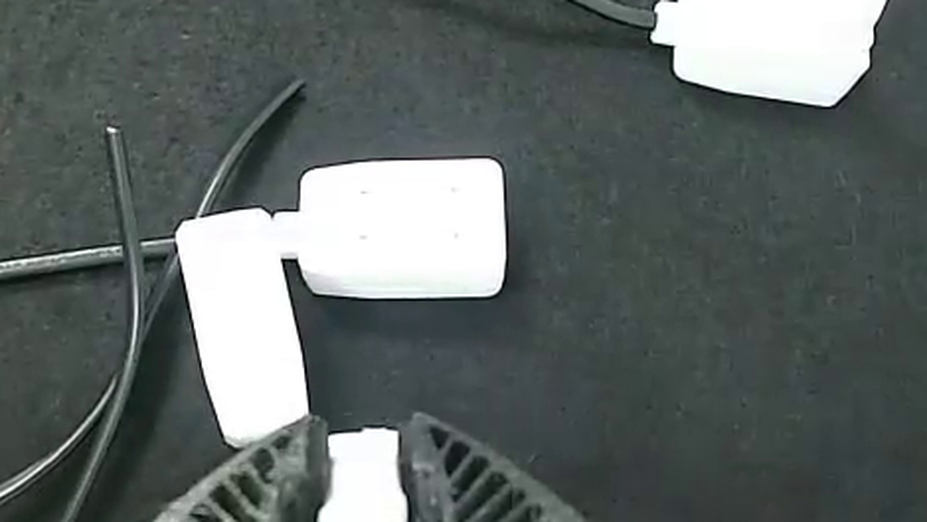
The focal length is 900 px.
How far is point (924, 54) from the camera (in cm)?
26.4
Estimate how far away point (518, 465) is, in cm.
21.4
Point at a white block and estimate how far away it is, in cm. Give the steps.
Location: (400, 228)
Edges: (390, 161), (390, 299)
Span in pixels = 299 - 161 = 138 px
Actual span: about 3.3 cm
Distance = focal length * actual span / span in pixels = 900 * 3.3 / 138 = 21.5 cm
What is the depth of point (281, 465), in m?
0.122
